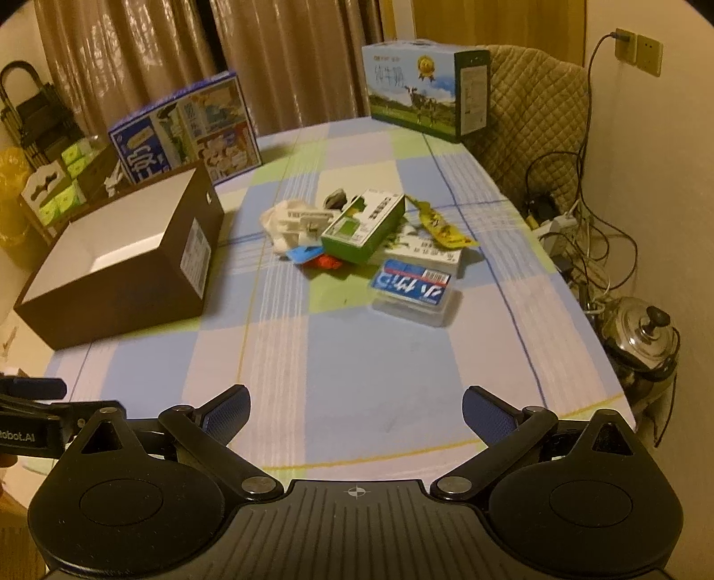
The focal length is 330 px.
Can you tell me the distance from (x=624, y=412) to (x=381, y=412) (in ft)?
0.809

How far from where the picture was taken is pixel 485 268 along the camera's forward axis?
0.390 metres

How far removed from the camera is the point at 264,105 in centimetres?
146.9

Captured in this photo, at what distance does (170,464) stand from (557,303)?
1.294ft

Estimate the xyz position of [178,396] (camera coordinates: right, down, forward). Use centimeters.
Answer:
(-19.9, 10.1, 32.9)

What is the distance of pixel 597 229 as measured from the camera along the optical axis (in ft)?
2.582

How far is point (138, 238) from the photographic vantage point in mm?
556

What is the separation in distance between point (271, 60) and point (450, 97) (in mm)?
1248

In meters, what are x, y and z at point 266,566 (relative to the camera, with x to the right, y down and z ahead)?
(-0.013, 0.038, 0.037)

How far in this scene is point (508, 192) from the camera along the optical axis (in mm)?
871

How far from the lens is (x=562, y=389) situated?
0.272 m

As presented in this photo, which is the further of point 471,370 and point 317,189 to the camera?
point 317,189

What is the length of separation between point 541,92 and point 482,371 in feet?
2.675

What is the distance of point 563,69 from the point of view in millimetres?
592

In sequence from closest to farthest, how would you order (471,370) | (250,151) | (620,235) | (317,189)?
(471,370) < (317,189) < (250,151) < (620,235)

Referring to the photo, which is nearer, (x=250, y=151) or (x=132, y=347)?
(x=132, y=347)

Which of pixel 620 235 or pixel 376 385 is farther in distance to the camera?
pixel 620 235

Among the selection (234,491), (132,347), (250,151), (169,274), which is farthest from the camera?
(250,151)

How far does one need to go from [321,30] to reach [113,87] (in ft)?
3.956

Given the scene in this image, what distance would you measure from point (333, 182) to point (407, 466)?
48.4cm

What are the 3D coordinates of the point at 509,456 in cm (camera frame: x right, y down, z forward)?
(3.5, 3.4, 6.5)

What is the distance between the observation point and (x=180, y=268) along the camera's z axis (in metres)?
0.362

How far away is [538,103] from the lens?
0.678 m
